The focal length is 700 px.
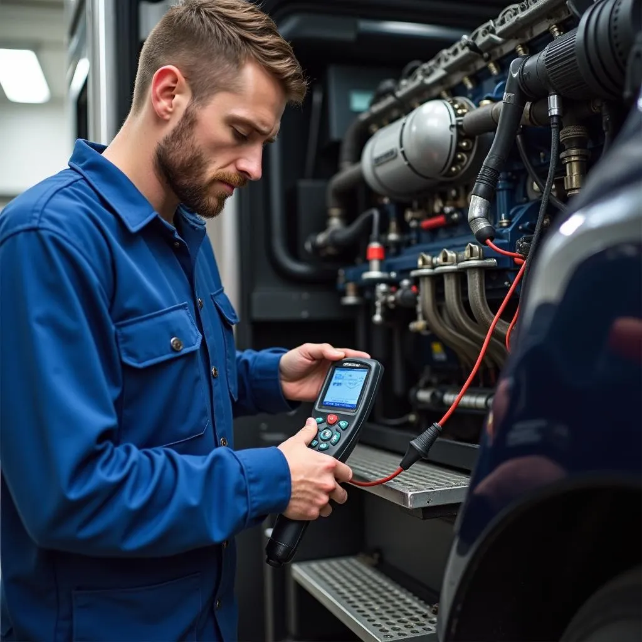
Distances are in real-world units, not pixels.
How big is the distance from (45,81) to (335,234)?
196 cm

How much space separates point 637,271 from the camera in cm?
57

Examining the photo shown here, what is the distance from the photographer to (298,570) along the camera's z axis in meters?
1.72

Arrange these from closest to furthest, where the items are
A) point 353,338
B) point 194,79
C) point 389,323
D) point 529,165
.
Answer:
point 194,79
point 529,165
point 389,323
point 353,338

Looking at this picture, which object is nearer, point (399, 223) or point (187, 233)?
point (187, 233)

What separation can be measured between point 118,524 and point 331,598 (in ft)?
2.63

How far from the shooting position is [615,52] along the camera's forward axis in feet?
3.06

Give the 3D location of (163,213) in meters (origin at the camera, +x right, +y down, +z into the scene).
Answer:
(-0.25, -0.17, 1.11)

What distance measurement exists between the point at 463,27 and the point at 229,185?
124 cm

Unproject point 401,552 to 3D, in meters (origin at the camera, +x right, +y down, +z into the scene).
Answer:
(0.19, 0.54, 1.66)

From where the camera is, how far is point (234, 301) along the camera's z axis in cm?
190

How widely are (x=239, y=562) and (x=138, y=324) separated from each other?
3.60 feet

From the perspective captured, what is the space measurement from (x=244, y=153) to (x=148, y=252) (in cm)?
21

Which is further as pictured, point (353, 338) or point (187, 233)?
point (353, 338)

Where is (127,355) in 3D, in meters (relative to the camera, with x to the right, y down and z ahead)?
(-0.26, 0.05, 0.93)

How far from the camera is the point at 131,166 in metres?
1.05

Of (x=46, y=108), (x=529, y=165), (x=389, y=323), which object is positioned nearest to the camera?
(x=529, y=165)

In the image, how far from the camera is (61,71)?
314cm

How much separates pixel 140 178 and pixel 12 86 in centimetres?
245

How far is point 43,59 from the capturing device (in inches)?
120

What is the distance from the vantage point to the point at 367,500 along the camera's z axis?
1852 mm

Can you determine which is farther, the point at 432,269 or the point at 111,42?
the point at 111,42

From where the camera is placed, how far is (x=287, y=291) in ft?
6.50
